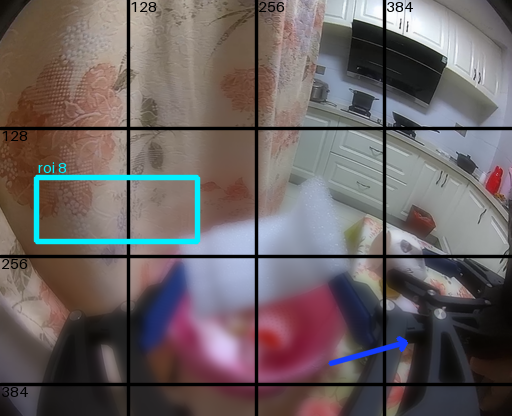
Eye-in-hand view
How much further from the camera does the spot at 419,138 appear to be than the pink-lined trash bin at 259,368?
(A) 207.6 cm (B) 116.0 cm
B
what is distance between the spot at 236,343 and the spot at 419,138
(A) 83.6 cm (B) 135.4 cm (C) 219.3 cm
C
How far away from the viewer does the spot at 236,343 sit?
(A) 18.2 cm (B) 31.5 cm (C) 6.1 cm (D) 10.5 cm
B
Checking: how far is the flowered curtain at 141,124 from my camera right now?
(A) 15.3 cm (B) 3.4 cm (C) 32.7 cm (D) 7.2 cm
A
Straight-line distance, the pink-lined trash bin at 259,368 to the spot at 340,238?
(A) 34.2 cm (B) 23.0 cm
A
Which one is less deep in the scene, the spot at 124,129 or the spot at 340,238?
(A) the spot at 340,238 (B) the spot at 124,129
A
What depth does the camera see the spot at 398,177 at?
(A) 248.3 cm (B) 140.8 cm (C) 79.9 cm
B
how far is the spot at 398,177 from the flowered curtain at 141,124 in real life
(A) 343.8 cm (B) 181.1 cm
B
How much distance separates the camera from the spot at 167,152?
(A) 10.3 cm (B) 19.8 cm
B
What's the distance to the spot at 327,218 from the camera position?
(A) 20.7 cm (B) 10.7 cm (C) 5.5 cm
B
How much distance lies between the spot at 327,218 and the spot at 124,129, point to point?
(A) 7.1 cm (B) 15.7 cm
B
